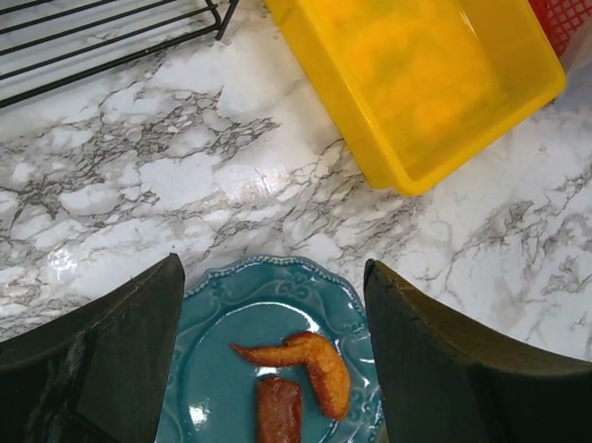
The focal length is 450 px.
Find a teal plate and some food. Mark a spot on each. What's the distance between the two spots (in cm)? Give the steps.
Teal plate: pixel (255, 302), depth: about 35.6 cm
Food: pixel (278, 394), depth: about 33.9 cm
Difference across the image: about 6.9 cm
Depth difference = 35.6 - 33.9 = 1.7 cm
Straight-line distance = sqrt(difference across the image^2 + depth difference^2) = sqrt(6.9^2 + 1.7^2) = 7.1 cm
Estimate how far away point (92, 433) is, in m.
0.085
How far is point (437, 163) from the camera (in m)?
0.392
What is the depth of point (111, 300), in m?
0.107
